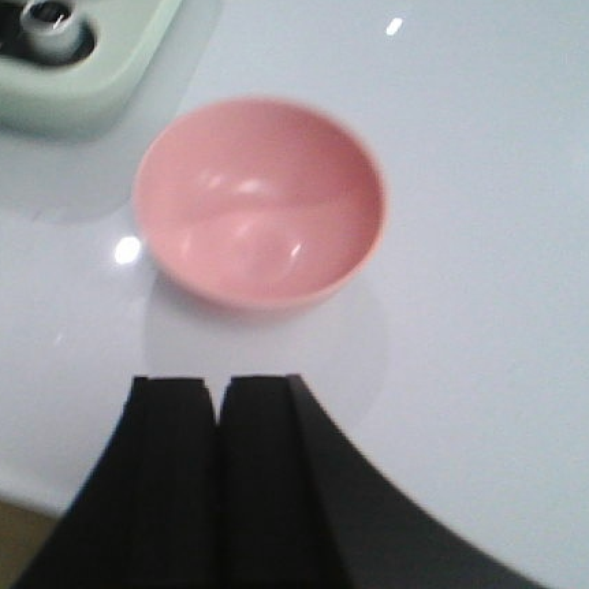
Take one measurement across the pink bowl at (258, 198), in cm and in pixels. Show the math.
Physical size ≈ 13.2 cm
Edge pixels: (134, 203), (383, 203)
Size in pixels = 383 − 134 = 249 px
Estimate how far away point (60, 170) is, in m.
0.437
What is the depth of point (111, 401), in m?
0.352
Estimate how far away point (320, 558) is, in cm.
7.3
